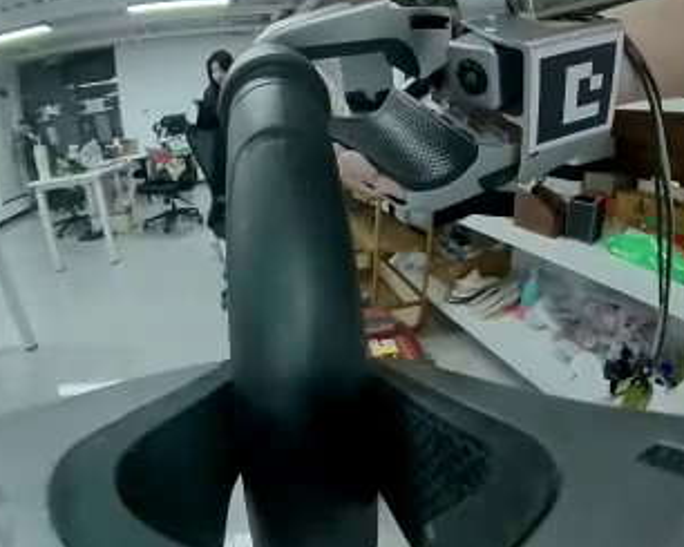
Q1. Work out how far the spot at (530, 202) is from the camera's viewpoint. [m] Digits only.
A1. 0.95

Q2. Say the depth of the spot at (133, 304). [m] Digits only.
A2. 1.82

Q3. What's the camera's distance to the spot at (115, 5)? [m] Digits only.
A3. 2.58

